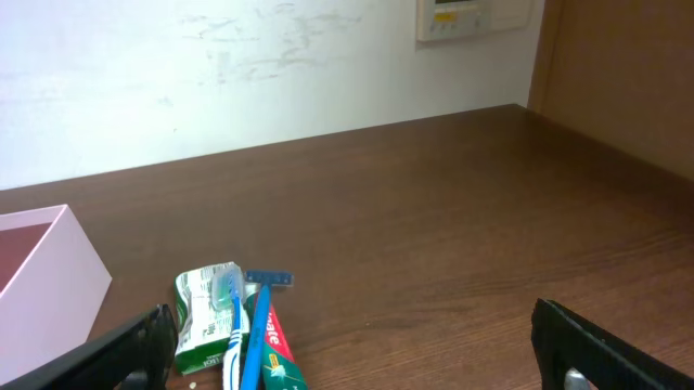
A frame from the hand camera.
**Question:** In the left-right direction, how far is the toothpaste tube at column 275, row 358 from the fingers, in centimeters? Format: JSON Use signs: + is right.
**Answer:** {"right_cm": -4.9}

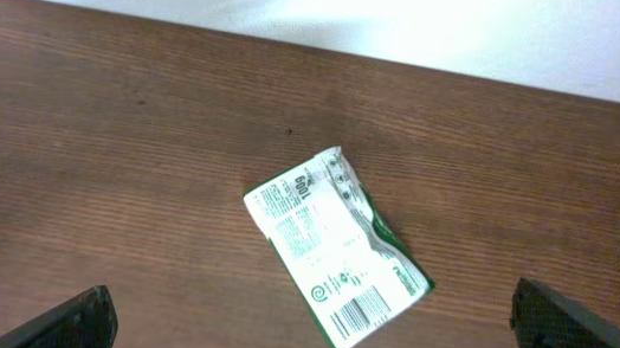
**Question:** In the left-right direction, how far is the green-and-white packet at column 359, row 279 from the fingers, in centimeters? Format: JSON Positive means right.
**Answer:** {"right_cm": 2.7}

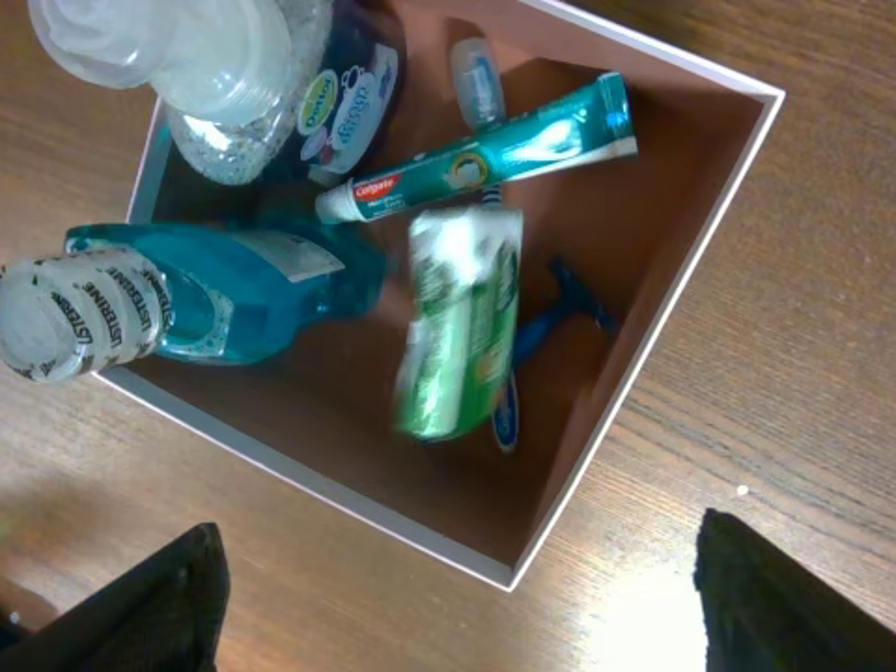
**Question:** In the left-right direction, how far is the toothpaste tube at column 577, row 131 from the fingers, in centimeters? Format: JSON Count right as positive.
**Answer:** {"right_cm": 5.7}

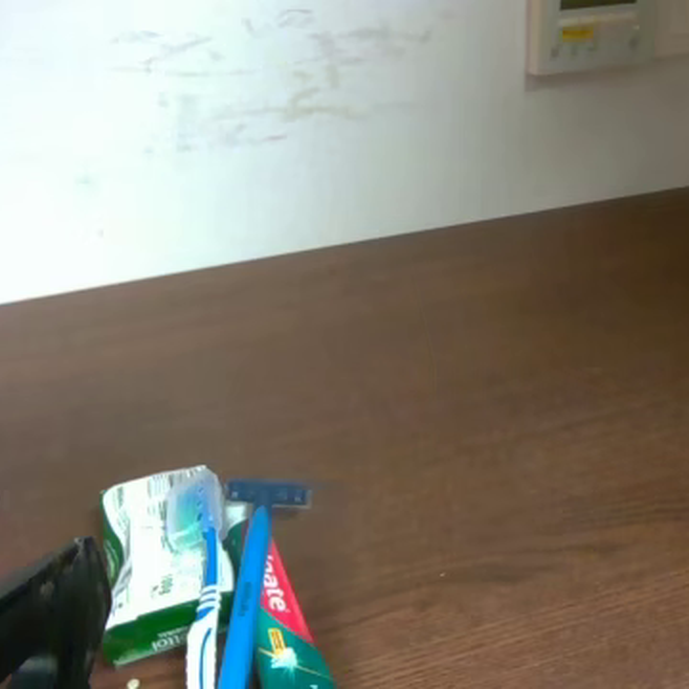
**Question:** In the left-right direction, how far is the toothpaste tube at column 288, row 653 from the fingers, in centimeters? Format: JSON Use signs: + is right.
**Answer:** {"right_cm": -4.7}

